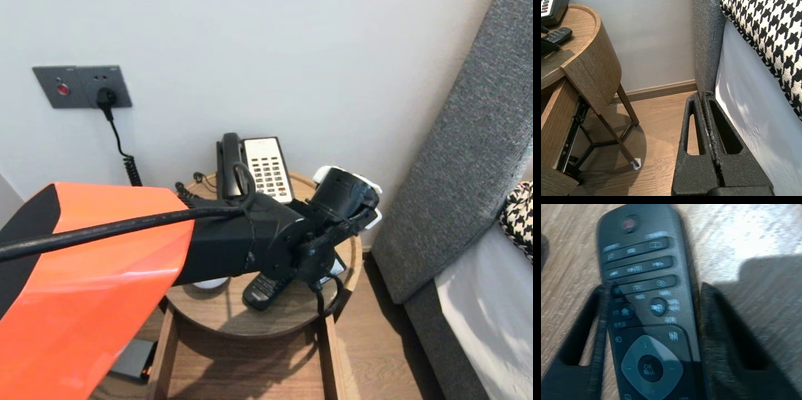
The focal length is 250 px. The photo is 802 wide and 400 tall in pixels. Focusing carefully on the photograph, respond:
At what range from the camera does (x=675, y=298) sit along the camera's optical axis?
11.2cm

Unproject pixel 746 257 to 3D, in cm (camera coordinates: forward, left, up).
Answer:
(13.0, -3.6, 2.2)

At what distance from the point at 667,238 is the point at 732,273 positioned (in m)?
0.041

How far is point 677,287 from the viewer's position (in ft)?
0.363

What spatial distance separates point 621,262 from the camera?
0.390 feet

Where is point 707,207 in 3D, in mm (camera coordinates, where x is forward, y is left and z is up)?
(131, -18, 48)

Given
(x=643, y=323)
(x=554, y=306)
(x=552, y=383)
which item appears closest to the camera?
(x=552, y=383)

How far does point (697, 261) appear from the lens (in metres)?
0.137

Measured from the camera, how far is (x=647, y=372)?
121 millimetres

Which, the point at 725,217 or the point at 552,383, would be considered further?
the point at 725,217

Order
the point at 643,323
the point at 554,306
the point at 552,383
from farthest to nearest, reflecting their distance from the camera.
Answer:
the point at 554,306 > the point at 643,323 > the point at 552,383

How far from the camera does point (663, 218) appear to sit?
114mm

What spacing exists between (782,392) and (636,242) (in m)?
0.083

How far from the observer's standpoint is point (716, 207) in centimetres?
13.0

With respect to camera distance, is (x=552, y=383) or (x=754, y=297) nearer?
(x=552, y=383)

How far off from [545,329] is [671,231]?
4.62 inches

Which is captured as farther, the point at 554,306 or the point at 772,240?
the point at 554,306

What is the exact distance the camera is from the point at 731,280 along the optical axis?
0.440 feet

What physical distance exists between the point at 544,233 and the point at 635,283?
91mm

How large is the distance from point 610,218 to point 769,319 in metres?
0.094

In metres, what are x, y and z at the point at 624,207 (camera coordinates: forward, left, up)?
(0.122, 0.023, 0.046)

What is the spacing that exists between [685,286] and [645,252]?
0.081 ft

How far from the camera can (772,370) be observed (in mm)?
75
